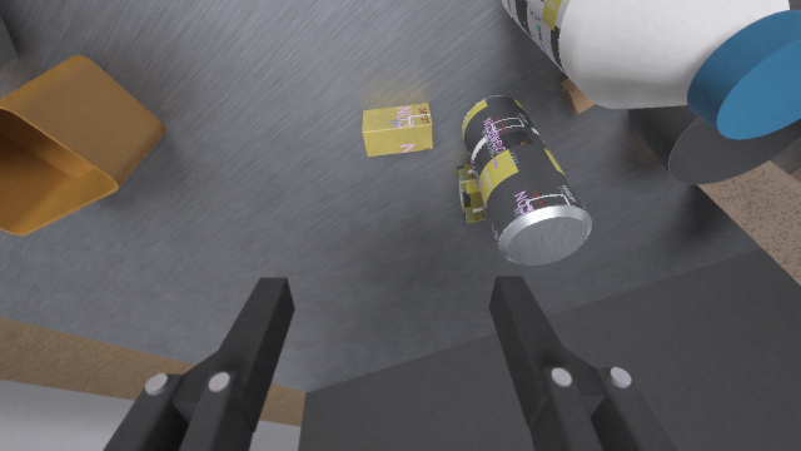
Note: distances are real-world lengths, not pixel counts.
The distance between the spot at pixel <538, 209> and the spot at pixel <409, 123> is 11.9 centimeters.
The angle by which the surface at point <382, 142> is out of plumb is 90 deg.
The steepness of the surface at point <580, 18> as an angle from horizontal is 89 deg.
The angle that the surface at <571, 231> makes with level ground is 0 deg.
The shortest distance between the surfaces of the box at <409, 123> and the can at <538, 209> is 2.8 centimeters.
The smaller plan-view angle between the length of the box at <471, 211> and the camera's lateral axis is 77 deg.
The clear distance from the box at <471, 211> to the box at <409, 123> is 5.2 centimeters.
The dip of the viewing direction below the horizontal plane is 42 deg.
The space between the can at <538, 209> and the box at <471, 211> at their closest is 1.4 centimeters.
